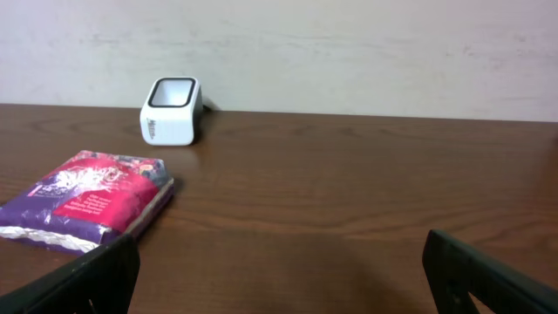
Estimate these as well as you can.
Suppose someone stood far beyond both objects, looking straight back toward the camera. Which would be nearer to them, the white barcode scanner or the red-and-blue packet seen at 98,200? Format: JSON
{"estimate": "the white barcode scanner"}
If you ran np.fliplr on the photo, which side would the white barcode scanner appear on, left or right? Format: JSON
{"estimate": "right"}
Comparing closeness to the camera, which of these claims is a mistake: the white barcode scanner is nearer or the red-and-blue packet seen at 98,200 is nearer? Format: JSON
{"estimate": "the white barcode scanner is nearer"}
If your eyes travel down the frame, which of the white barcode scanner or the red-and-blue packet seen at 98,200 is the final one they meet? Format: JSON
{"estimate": "the red-and-blue packet"}
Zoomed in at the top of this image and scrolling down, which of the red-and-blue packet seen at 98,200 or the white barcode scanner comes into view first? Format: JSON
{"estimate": "the white barcode scanner"}
